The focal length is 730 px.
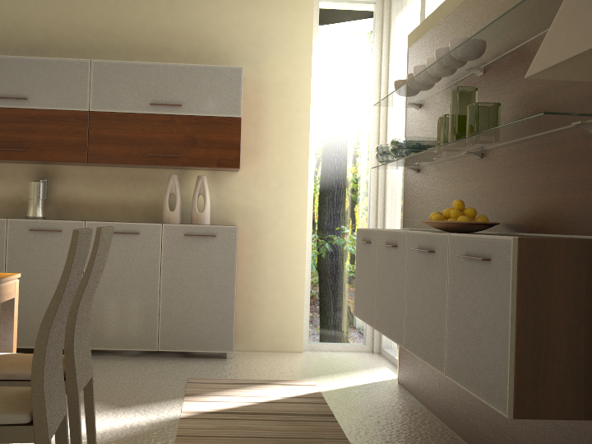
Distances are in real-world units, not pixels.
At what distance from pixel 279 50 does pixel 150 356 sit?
2648mm

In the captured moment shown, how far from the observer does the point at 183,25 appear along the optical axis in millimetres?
5847

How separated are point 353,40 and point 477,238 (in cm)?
384

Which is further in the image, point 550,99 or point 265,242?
point 265,242

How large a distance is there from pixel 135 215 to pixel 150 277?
604mm

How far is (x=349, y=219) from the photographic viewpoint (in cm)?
613

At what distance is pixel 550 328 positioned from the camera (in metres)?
2.34

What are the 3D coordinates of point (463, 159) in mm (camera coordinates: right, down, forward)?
(862, -326, 3818)

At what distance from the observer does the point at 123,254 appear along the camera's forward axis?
5462mm

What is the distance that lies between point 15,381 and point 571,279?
1969 mm

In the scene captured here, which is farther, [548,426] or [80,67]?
[80,67]

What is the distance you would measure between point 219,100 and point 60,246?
164cm

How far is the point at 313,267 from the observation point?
20.0 ft

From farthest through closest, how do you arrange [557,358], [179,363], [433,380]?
1. [179,363]
2. [433,380]
3. [557,358]

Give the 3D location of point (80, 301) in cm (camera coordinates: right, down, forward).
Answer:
(-80, 30, 268)

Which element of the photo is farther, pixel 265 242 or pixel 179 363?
pixel 265 242

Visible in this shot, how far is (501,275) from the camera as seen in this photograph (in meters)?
2.41

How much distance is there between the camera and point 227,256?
5.56m

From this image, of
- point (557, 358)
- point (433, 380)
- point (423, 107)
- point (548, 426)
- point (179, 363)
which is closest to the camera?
point (557, 358)

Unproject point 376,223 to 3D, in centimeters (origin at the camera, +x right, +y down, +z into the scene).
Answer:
(67, 1, 614)

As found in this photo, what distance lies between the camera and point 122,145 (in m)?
5.46

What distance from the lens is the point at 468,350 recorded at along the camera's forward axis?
2691 millimetres

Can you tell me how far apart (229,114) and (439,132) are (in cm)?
237
